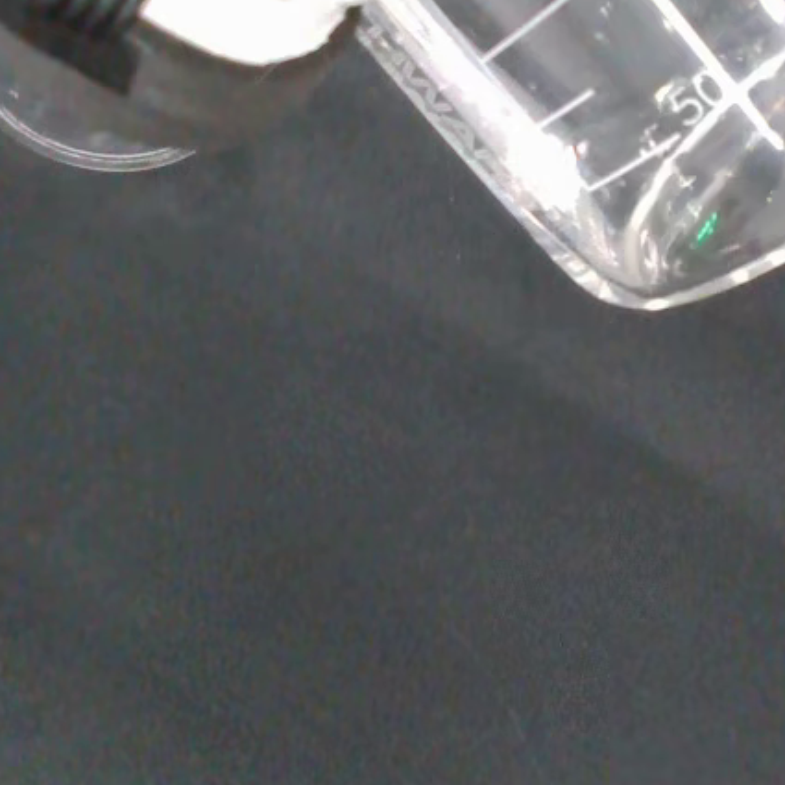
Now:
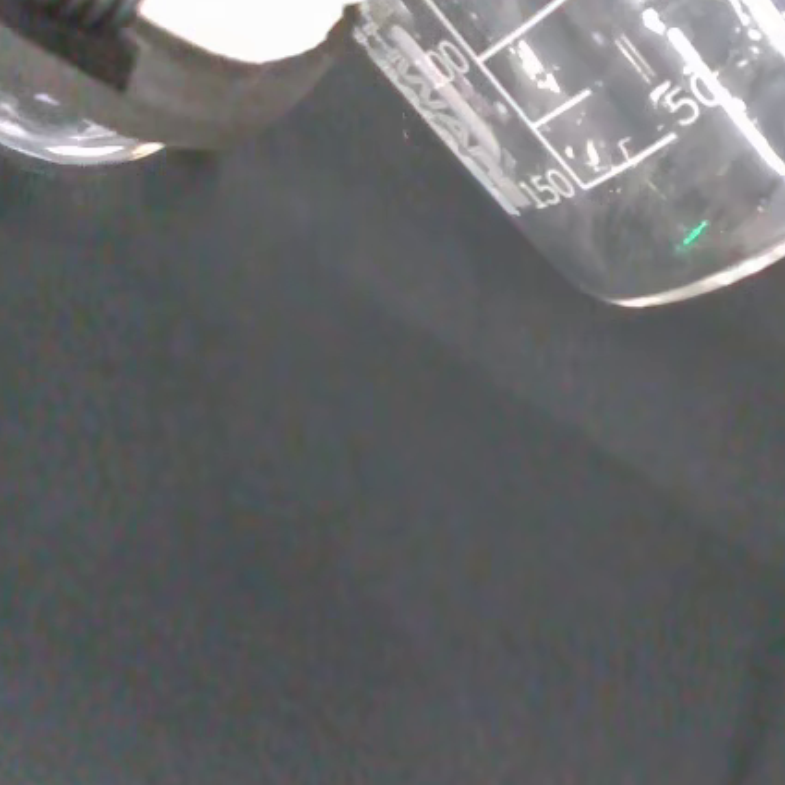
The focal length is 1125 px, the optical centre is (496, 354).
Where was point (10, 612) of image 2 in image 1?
[32, 616]
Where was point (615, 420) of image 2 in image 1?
[674, 425]
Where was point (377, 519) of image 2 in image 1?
[417, 526]
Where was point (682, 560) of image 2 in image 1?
[754, 575]
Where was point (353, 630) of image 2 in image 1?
[393, 643]
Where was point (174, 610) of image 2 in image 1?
[202, 617]
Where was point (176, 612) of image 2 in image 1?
[204, 619]
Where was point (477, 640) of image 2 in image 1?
[527, 656]
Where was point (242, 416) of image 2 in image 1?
[274, 418]
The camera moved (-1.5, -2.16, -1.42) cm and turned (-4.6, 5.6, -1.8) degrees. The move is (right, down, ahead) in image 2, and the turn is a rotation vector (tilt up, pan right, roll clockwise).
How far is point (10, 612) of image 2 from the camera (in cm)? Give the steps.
Same point in image 1: (32, 616)
Lens distortion: small
With the camera's turn undone = (32, 616) rotated by (4.6, -5.6, 1.8) degrees = (-101, 515)
Parallax in x = -101 - 10 = -111 px
Pixels from centre = -101 - 496 = -597 px
Depth = (focal length * move right - pixels from centre * move ahead) / parallax = (1125 * (-1.5) - (-597) * (-1.42)) / (-111) = (-1687.5 - 847.74) / (-111) = -2535.24 / (-111) = 22.8 cm
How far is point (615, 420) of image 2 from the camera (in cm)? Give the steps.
Same point in image 1: (674, 425)
Lens distortion: small
With the camera's turn undone = (674, 425) rotated by (4.6, -5.6, 1.8) degrees = (562, 338)
Parallax in y = 338 - 420 = -82 px
Pixels from centre = 338 - 354 = -16 px
Depth = (focal length * move down - pixels from centre * move ahead) / parallax = (1125 * (-2.16) - (-16) * (-1.42)) / (-82) = (-2430 - 22.72) / (-82) = -2452.72 / (-82) = 29.9 cm
